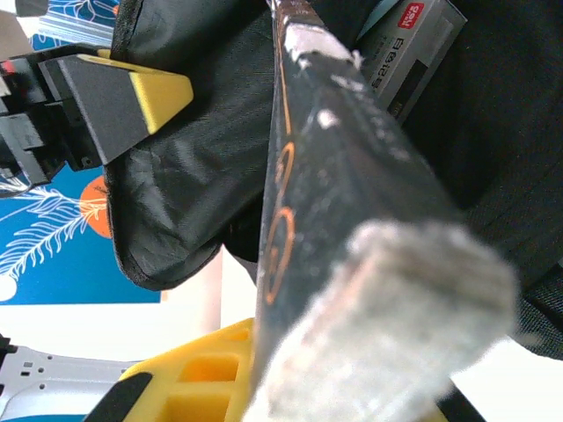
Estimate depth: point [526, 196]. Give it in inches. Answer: Approx. 7.4 inches.
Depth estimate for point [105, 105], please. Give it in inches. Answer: Approx. 7.5 inches.
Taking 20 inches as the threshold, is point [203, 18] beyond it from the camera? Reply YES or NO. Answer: NO.
